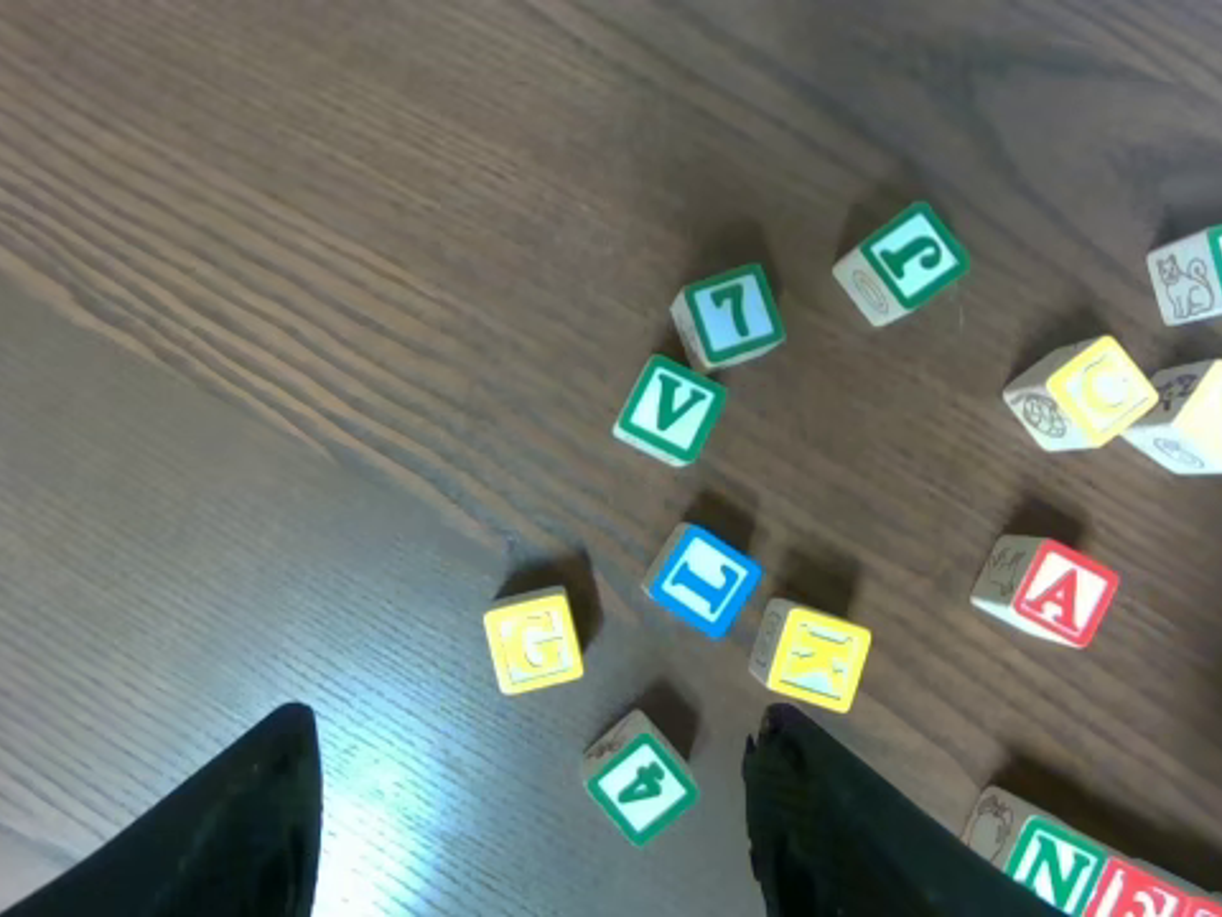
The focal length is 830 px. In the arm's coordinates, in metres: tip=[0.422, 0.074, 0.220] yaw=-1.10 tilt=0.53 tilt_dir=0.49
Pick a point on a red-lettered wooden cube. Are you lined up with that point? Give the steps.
Red-lettered wooden cube: pixel (1045, 587)
Where the gripper would land: (530, 595)
Offset right in the image ≈ 0.179 m
Offset up in the image ≈ 0.004 m
Image right, in the arm's axes = (cos(yaw), sin(yaw)) = (cos(-1.10), sin(-1.10)) = (0.454, -0.891)
Image up, in the arm's axes = (-sin(yaw), cos(yaw)) = (0.891, 0.454)
Move = offset right · image right + offset up · image up = 0.179 · (0.454, -0.891) + 0.004 · (0.891, 0.454) = (0.085, -0.158) m
New position = tip + move = (0.422, 0.074) + (0.085, -0.158) = (0.507, -0.084) m
Length of the move = √(0.085² + (-0.158)²) = 0.179 m
Lined up (within 0.02 m)? 0.179 ≥ 0.02, so no
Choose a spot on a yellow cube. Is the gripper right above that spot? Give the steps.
Yellow cube: pixel (535, 653)
Where the gripper would land: (530, 595)
Offset right in the image ≈ 0.002 m
Offset up in the image ≈ -0.020 m
Image right, in the arm's axes = (cos(yaw), sin(yaw)) = (cos(-1.10), sin(-1.10)) = (0.454, -0.891)
Image up, in the arm's axes = (-sin(yaw), cos(yaw)) = (0.891, 0.454)
Move = offset right · image right + offset up · image up = 0.002 · (0.454, -0.891) + (-0.020) · (0.891, 0.454) = (-0.017, -0.011) m
New position = tip + move = (0.422, 0.074) + (-0.017, -0.011) = (0.405, 0.063) m
Length of the move = √((-0.017)² + (-0.011)²) = 0.02025 m
Lined up (within 0.02 m)? 0.02025 ≥ 0.02, so no
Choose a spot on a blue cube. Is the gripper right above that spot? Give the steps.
Blue cube: pixel (706, 574)
Where the gripper would land: (530, 595)
Offset right in the image ≈ 0.061 m
Offset up in the image ≈ 0.008 m
Image right, in the arm's axes = (cos(yaw), sin(yaw)) = (cos(-1.10), sin(-1.10)) = (0.454, -0.891)
Image up, in the arm's axes = (-sin(yaw), cos(yaw)) = (0.891, 0.454)
Move = offset right · image right + offset up · image up = 0.061 · (0.454, -0.891) + 0.008 · (0.891, 0.454) = (0.035, -0.051) m
New position = tip + move = (0.422, 0.074) + (0.035, -0.051) = (0.457, 0.023) m
Length of the move = √(0.035² + (-0.051)²) = 0.062 m
Lined up (within 0.02 m)? 0.062 ≥ 0.02, so no
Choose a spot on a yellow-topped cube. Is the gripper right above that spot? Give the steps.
Yellow-topped cube: pixel (1202, 434)
Where the gripper would land: (530, 595)
Offset right in the image ≈ 0.235 m
Offset up in the image ≈ 0.058 m
Image right, in the arm's axes = (cos(yaw), sin(yaw)) = (cos(-1.10), sin(-1.10)) = (0.454, -0.891)
Image up, in the arm's axes = (-sin(yaw), cos(yaw)) = (0.891, 0.454)
Move = offset right · image right + offset up · image up = 0.235 · (0.454, -0.891) + 0.058 · (0.891, 0.454) = (0.158, -0.183) m
New position = tip + move = (0.422, 0.074) + (0.158, -0.183) = (0.580, -0.109) m
Length of the move = √(0.158² + (-0.183)²) = 0.242 m
Lined up (within 0.02 m)? 0.242 ≥ 0.02, so no
